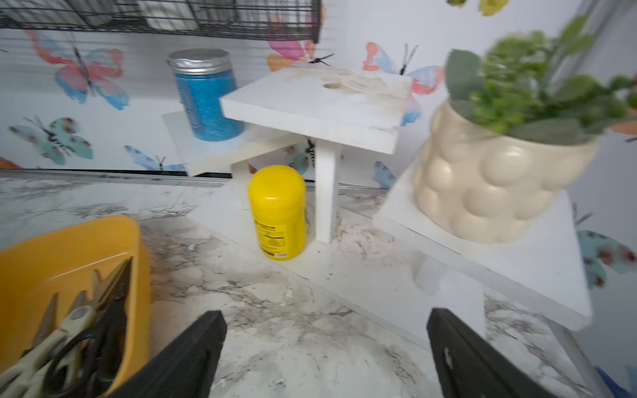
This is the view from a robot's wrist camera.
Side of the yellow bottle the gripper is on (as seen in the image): right
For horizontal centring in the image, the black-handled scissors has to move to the right.
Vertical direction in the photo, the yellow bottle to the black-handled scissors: down.
